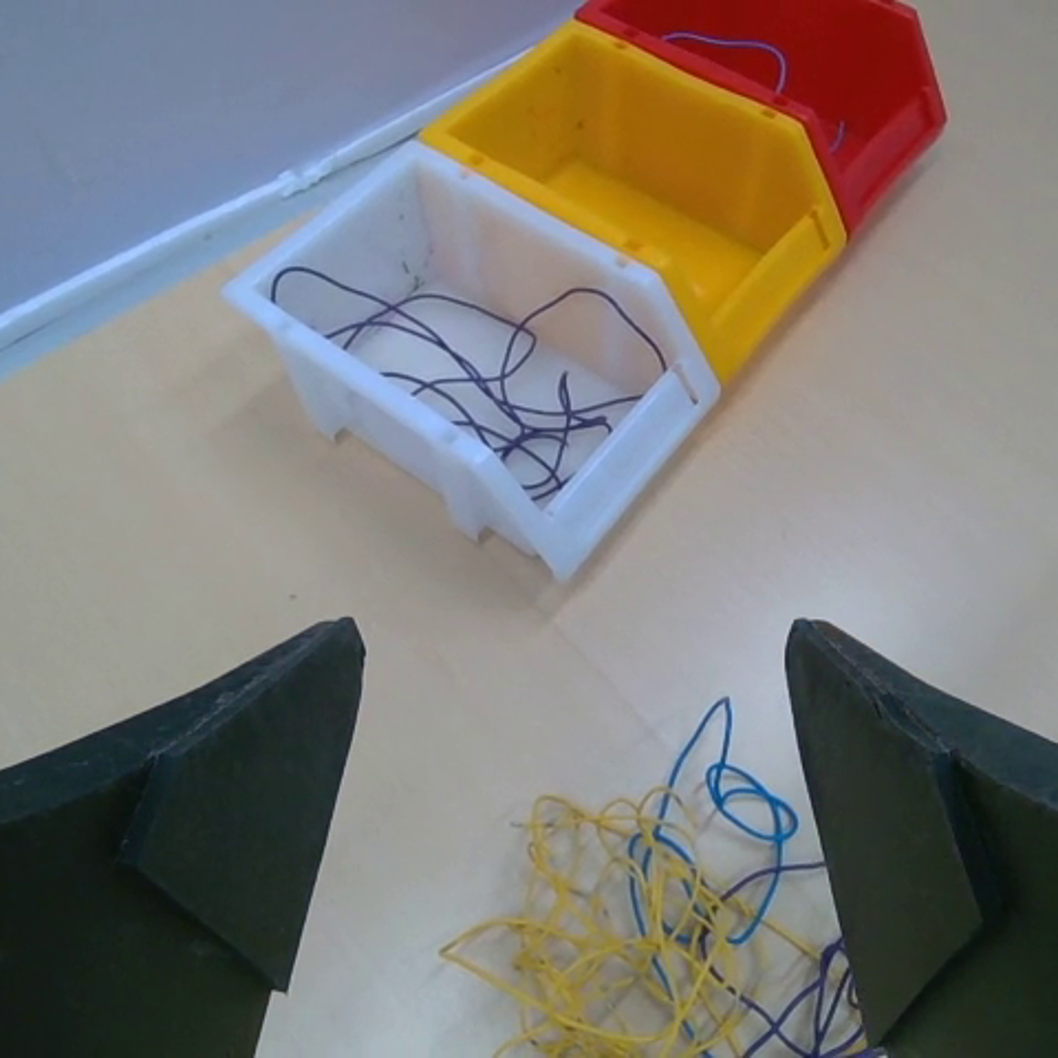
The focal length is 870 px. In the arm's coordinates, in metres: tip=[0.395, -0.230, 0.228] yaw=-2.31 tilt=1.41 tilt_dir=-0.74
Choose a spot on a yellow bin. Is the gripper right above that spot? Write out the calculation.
Yellow bin: pixel (759, 283)
Going straight down, the gripper lands at: (586, 858)
Error right in the image ≈ 0.079 m
Error up in the image ≈ 0.250 m
Image right, in the arm's axes = (cos(yaw), sin(yaw)) = (cos(-2.31), sin(-2.31)) = (-0.674, -0.739)
Image up, in the arm's axes = (-sin(yaw), cos(yaw)) = (0.739, -0.674)
Move = error right × image right + error up × image up = 0.079 × (-0.674, -0.739) + 0.250 × (0.739, -0.674) = (0.132, -0.227) m
Goal = tip + move = (0.395, -0.230) + (0.132, -0.227) = (0.527, -0.457) m
Length of the move = √(0.132² + (-0.227)²) = 0.263 m
Lined up (within 0.02 m)? 0.263 ≥ 0.02, so no
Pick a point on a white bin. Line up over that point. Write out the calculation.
White bin: pixel (605, 490)
Going straight down, the gripper lands at: (586, 858)
Error right in the image ≈ 0.006 m
Error up in the image ≈ 0.140 m
Image right, in the arm's axes = (cos(yaw), sin(yaw)) = (cos(-2.31), sin(-2.31)) = (-0.674, -0.739)
Image up, in the arm's axes = (-sin(yaw), cos(yaw)) = (0.739, -0.674)
Move = error right × image right + error up × image up = 0.006 × (-0.674, -0.739) + 0.140 × (0.739, -0.674) = (0.099, -0.099) m
Goal = tip + move = (0.395, -0.230) + (0.099, -0.099) = (0.494, -0.329) m
Length of the move = √(0.099² + (-0.099)²) = 0.140 m
Lined up before moving (within 0.02 m)? 0.140 ≥ 0.02, so no
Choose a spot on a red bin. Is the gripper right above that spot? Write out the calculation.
Red bin: pixel (891, 133)
Going straight down, the gripper lands at: (586, 858)
Error right in the image ≈ 0.160 m
Error up in the image ≈ 0.359 m
Image right, in the arm's axes = (cos(yaw), sin(yaw)) = (cos(-2.31), sin(-2.31)) = (-0.674, -0.739)
Image up, in the arm's axes = (-sin(yaw), cos(yaw)) = (0.739, -0.674)
Move = error right × image right + error up × image up = 0.160 × (-0.674, -0.739) + 0.359 × (0.739, -0.674) = (0.157, -0.360) m
Goal = tip + move = (0.395, -0.230) + (0.157, -0.360) = (0.552, -0.590) m
Length of the move = √(0.157² + (-0.360)²) = 0.393 m
Lined up (within 0.02 m)? 0.393 ≥ 0.02, so no
